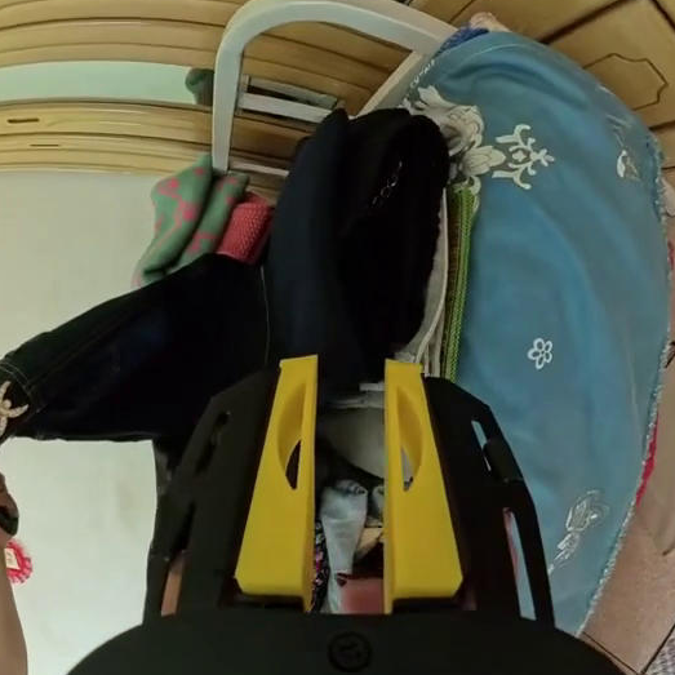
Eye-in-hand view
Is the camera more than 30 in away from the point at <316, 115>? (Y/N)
N

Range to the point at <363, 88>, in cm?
44.8 cm, roughly.

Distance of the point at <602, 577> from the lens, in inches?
Roughly 10.3 in from the viewpoint.

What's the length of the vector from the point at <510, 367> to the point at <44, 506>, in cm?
It's about 123.7 cm.

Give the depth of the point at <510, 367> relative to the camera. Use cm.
About 21.0 cm.

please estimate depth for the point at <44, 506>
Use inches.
I'd estimate 30.9 in.

